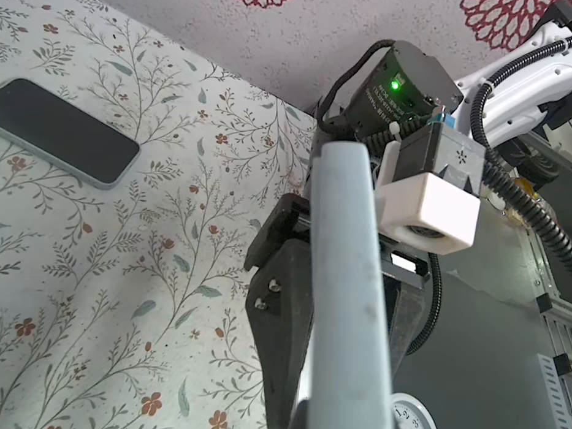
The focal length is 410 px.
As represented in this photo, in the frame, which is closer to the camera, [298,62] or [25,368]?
[25,368]

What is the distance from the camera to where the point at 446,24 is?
624 millimetres

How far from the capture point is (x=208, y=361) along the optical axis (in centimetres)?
43.7

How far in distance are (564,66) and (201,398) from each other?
45.3 centimetres

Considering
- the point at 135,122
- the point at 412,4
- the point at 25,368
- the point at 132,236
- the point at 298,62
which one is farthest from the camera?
the point at 298,62

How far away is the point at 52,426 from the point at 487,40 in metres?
0.717

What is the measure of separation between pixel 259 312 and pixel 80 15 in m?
0.545

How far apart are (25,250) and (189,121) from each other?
0.805 ft

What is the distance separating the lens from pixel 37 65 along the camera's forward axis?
534mm

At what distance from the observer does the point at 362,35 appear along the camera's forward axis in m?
0.667

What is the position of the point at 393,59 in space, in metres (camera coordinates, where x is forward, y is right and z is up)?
(0.261, 0.072, 0.097)

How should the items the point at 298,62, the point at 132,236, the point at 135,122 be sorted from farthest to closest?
1. the point at 298,62
2. the point at 135,122
3. the point at 132,236

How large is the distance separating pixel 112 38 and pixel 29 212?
28.0 cm

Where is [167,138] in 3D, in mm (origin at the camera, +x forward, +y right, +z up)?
(557, -147, 94)

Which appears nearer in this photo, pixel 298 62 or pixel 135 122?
pixel 135 122

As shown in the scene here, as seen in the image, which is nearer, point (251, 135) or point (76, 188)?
point (76, 188)

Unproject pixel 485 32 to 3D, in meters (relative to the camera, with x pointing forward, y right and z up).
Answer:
(0.619, 0.328, 0.282)

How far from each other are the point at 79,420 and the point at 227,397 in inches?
4.76

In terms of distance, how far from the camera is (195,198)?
0.528 m

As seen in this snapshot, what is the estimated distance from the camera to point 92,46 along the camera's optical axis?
1.916 ft

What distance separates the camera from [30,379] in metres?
0.376

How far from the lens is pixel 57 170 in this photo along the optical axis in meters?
0.476

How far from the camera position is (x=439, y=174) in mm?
180
